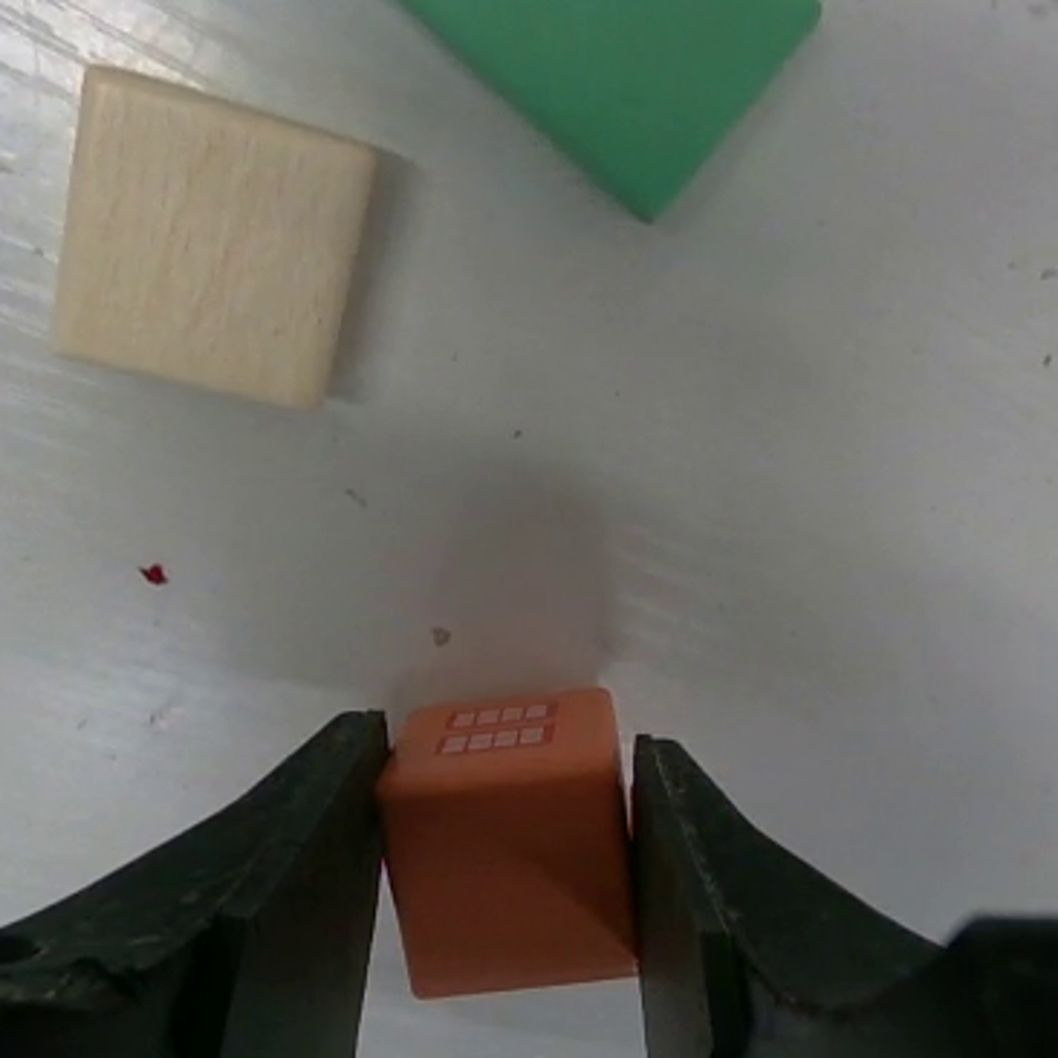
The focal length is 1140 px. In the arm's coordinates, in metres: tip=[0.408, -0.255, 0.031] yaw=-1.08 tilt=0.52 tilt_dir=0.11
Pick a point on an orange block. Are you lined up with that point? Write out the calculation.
Orange block: pixel (501, 859)
Going straight down, the gripper lands at: (505, 753)
Error right in the image ≈ -0.004 m
Error up in the image ≈ -0.005 m
Image right, in the arm's axes = (cos(yaw), sin(yaw)) = (cos(-1.08), sin(-1.08)) = (0.471, -0.882)
Image up, in the arm's axes = (-sin(yaw), cos(yaw)) = (0.882, 0.471)
Move = error right * image right + error up * image up = -0.004 * (0.471, -0.882) + (-0.005) * (0.882, 0.471) = (-0.006, 0.001) m
Target = tip + move = (0.408, -0.255) + (-0.006, 0.001) = (0.402, -0.254) m
Length of the move = sqrt((-0.006)^2 + 0.001^2) = 0.006 m
Lined up (within 0.02 m)? 0.006 < 0.02, so yes
